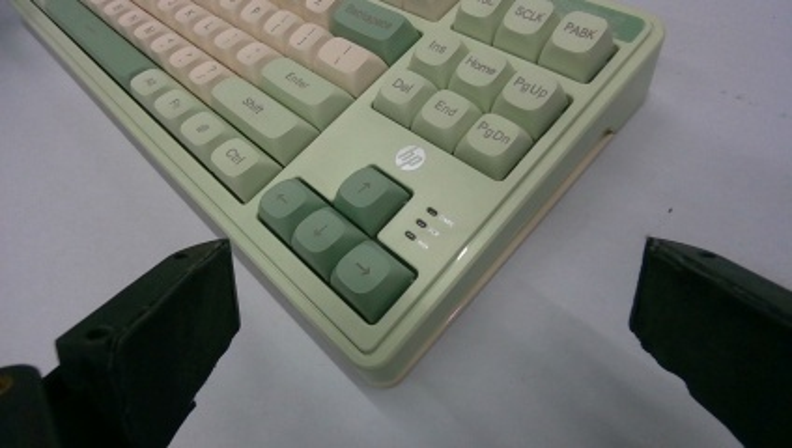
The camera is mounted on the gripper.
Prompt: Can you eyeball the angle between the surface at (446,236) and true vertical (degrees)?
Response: 86 deg

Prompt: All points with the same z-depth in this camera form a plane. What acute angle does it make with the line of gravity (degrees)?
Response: 59 deg

